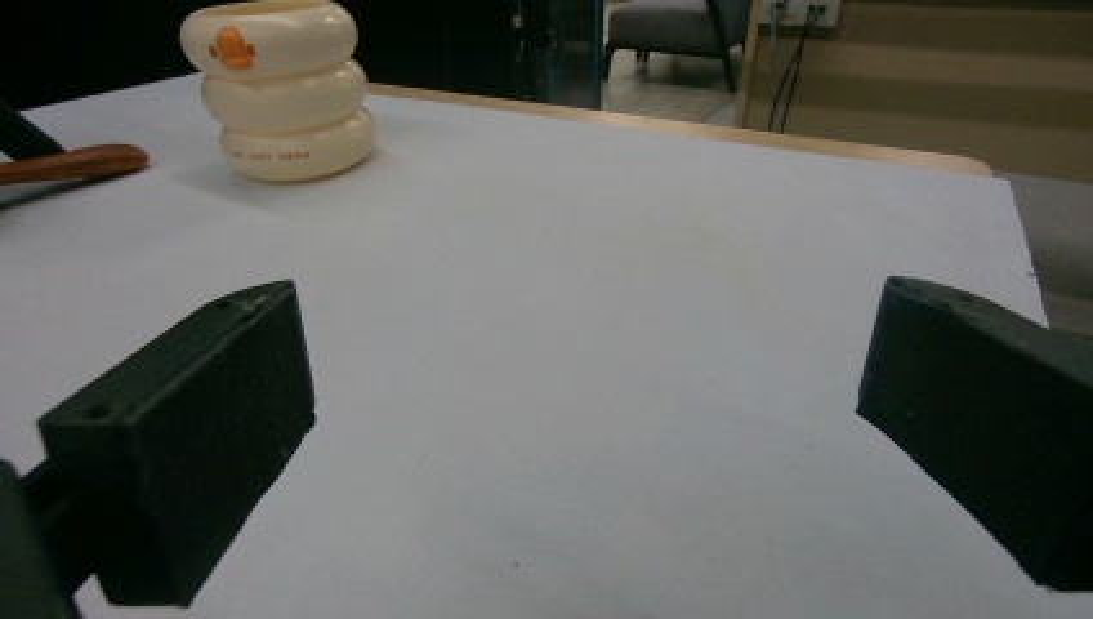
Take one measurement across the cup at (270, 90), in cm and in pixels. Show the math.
Real size ~ 9.9 cm
Opposite edges: (204, 102), (364, 74)
Size in pixels = sqrt((364 - 204)**2 + (102 - 74)**2) = 162 px
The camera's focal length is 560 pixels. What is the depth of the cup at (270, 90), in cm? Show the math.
Distance from the camera = focal length * real size / size in pixels = 560 * 9.9 / 162 = 34.2 cm
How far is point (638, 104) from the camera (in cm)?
306.5
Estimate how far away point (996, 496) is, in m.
0.072
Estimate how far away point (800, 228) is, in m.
0.295
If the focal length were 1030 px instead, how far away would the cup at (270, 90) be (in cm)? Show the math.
Distance from the camera = focal length * real size / size in pixels = 1030 * 9.9 / 162 = 62.9 cm
